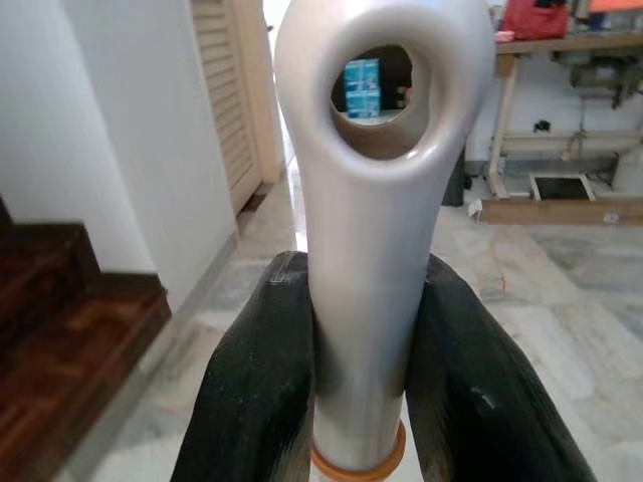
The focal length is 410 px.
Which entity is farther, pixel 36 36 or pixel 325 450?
pixel 36 36

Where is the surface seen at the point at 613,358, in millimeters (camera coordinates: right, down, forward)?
(752, 314, 1055)

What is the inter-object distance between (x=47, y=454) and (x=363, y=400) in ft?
3.22

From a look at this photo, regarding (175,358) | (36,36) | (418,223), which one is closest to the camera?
(418,223)

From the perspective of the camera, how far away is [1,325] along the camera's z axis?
920 millimetres

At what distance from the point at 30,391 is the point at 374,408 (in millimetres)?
1056

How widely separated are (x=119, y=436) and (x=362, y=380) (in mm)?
1101

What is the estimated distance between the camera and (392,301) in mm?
67

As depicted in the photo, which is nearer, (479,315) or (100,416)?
(479,315)

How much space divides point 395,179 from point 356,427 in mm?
56

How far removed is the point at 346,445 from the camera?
0.09 metres

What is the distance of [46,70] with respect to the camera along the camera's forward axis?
0.89m

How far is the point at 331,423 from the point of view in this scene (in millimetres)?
86

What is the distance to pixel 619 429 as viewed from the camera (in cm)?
89.9

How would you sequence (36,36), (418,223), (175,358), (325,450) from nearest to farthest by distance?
(418,223), (325,450), (36,36), (175,358)

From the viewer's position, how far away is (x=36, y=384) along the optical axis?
34.79 inches

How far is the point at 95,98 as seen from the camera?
2.982 feet

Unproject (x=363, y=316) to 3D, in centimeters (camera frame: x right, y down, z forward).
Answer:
(0.6, 1.3, 6.8)

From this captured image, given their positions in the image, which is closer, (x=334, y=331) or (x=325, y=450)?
(x=334, y=331)

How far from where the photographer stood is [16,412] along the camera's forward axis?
83.3 centimetres

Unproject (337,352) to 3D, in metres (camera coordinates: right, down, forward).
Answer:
(0.002, 0.021, 0.074)

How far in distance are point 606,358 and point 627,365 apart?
4.5 cm
